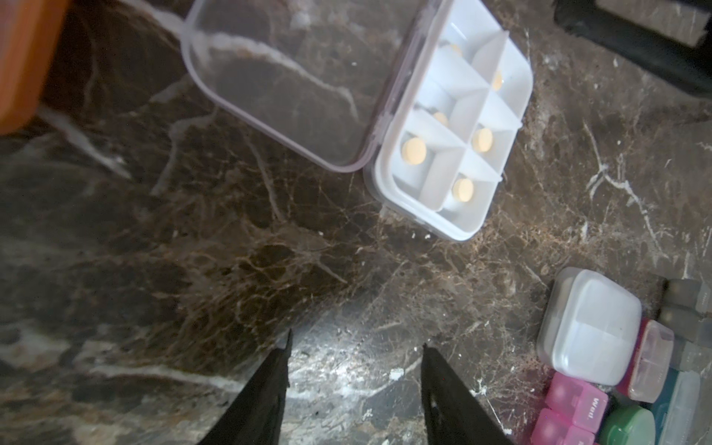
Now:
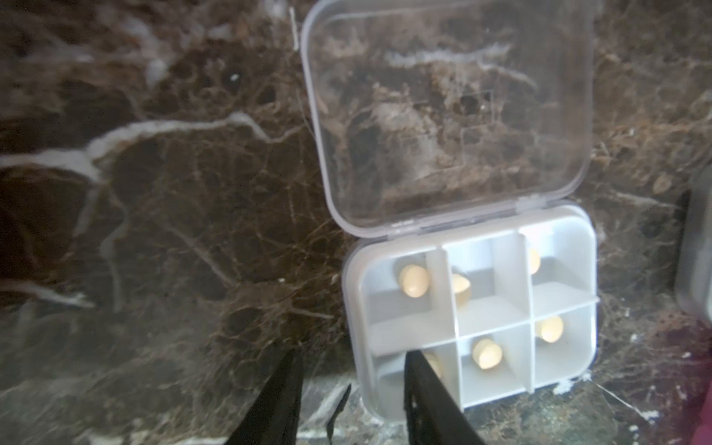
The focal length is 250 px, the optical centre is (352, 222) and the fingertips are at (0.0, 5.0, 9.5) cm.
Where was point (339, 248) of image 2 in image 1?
[372, 227]
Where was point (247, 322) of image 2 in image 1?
[277, 259]
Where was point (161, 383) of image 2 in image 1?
[158, 291]
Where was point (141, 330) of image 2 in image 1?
[169, 226]
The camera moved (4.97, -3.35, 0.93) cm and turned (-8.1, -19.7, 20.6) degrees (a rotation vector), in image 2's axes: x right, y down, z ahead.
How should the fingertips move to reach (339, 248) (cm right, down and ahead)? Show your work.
Same point in image 1: (372, 227)
Lens distortion: small
Without the rotation = (372, 227) rotated by (8.1, 19.7, -20.6) degrees = (457, 166)
Parallax in x = 457 - 339 = 118 px
Pixels from centre = 457 - 352 = 105 px
Depth = (focal length * move right - pixels from centre * move ahead) / parallax = (250 * 4.97 - 105 * 0.93) / 118 = (1242.5 - 97.65) / 118 = 1144.85 / 118 = 9.7 cm
Right of the camera = (x - centre x) * depth / focal length = (339 - 352) * 9.7 / 250 = -0.5 cm
Down from the camera = (y - centre y) * depth / focal length = (248 - 222) * 9.7 / 250 = 1.0 cm
Offset = (right, down, depth) - fingertips = (-0.5, 1.0, 9.7) - (0.0, 5.0, 9.5) = (-0.5, -4.0, 0.2) cm
Between the fingers? no
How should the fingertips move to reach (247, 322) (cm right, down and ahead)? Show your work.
Same point in image 1: (277, 259)
Lens distortion: small
Without the rotation = (277, 259) rotated by (8.1, 19.7, -20.6) degrees = (375, 231)
Parallax in x = 375 - 247 = 128 px
Pixels from centre = 375 - 352 = 23 px
Depth = (focal length * move right - pixels from centre * move ahead) / parallax = (250 * 4.97 - 23 * 0.93) / 128 = (1242.5 - 21.39) / 128 = 1221.11 / 128 = 9.5 cm
Right of the camera ≈ -4.0 cm
Down from the camera ≈ 3.6 cm
Offset = (right, down, depth) - fingertips = (-4.0, 3.6, 9.5) - (0.0, 5.0, 9.5) = (-4.0, -1.4, 0.0) cm
Between the fingers? maybe
